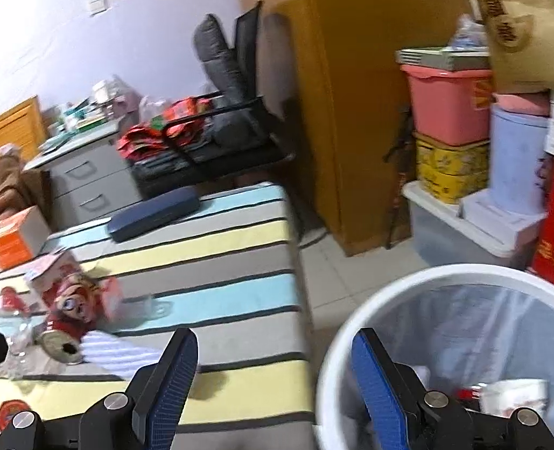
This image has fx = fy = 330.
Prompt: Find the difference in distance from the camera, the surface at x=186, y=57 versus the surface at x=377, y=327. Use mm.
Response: 1108 millimeters

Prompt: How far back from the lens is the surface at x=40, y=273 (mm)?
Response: 311 millimeters

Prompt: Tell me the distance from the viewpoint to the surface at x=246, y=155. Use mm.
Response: 962 millimeters

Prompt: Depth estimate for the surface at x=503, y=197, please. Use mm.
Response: 692 millimeters

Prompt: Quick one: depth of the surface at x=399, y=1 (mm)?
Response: 714 millimeters

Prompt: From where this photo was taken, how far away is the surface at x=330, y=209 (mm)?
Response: 1062 millimeters

